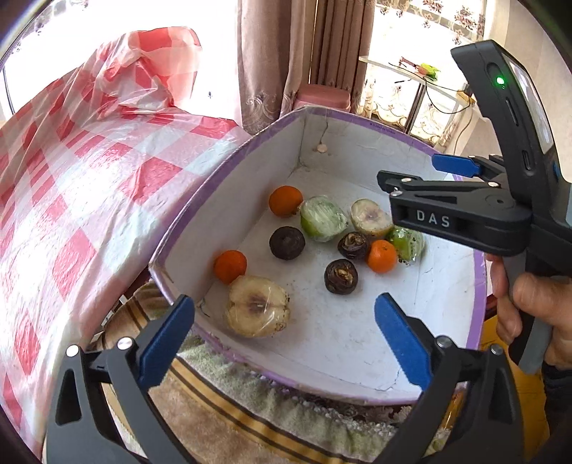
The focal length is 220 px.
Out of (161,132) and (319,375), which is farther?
(161,132)

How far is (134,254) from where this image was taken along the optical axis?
13.7 cm

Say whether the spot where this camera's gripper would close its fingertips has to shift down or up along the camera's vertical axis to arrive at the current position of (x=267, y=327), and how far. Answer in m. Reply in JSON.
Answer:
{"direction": "down", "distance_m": 0.048}

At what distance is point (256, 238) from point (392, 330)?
216 mm

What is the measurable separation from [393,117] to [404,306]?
1.72m

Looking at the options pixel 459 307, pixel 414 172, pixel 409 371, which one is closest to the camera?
pixel 409 371

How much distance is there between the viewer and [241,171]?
0.713 feet

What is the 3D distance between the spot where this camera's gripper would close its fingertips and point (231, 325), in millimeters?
88

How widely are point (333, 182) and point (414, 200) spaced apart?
0.25 m

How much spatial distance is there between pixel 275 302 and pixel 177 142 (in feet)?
0.68

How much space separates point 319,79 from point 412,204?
1.52 metres

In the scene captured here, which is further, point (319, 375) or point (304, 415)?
point (319, 375)

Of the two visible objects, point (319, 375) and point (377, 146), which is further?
point (377, 146)

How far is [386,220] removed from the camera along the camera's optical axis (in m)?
0.27

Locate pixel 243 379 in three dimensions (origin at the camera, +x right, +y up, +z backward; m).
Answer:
(-0.026, -0.091, -0.116)

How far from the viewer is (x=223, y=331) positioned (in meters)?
0.20

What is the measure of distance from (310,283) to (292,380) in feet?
0.51

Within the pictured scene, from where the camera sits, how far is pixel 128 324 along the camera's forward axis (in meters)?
0.12

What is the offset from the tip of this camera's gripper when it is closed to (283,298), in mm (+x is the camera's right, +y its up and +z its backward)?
(-1, -25, -72)

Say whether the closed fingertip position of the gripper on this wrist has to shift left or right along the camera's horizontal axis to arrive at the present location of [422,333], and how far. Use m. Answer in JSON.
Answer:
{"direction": "right", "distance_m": 0.054}

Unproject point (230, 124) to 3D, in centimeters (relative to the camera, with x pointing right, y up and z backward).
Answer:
(-6.5, 13.1, -23.2)

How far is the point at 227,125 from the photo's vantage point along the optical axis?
23.0cm

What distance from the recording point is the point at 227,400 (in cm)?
9.7

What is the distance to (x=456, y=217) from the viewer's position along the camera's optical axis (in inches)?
3.37

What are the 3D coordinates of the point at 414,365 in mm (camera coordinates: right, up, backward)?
(49, -49, -61)

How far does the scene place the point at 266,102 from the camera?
938mm

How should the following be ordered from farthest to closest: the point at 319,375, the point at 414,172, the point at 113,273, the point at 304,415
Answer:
the point at 414,172 > the point at 319,375 > the point at 113,273 > the point at 304,415
